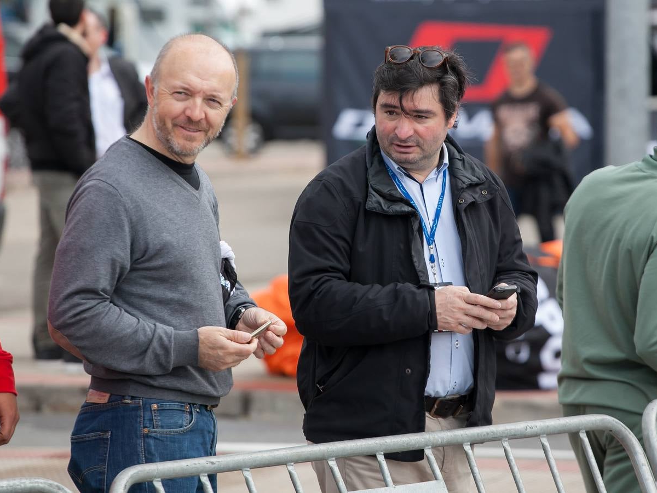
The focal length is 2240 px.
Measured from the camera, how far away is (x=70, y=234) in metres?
5.68

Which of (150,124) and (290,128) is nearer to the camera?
(150,124)

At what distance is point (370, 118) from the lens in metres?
23.1

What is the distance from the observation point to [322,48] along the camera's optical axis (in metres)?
23.2

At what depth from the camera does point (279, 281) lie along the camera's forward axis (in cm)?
1421

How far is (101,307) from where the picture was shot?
5595mm

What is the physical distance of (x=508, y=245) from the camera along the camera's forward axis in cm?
684

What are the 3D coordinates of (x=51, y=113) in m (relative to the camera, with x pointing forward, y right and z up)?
(14.05, -1.74, 0.84)

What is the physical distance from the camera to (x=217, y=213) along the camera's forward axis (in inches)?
263

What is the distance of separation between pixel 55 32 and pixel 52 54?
0.65 ft

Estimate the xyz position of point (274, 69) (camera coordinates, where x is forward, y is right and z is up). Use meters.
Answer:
(51.41, -1.24, 4.07)

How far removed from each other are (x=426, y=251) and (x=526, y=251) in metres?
7.68

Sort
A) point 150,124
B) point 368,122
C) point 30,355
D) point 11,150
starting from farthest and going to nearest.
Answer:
point 11,150
point 368,122
point 30,355
point 150,124

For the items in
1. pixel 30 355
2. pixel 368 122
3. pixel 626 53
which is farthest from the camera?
pixel 368 122

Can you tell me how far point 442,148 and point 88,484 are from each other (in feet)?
5.32

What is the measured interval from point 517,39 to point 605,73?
3.38 ft

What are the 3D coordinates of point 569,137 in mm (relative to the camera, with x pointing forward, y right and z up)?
(17744, 1918, 864)

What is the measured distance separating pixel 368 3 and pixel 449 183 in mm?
16297

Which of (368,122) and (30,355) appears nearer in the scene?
(30,355)

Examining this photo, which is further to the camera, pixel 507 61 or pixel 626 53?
pixel 507 61

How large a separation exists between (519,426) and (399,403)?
34cm

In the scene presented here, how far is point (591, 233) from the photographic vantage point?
24.0 ft

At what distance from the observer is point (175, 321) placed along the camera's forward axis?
588 cm
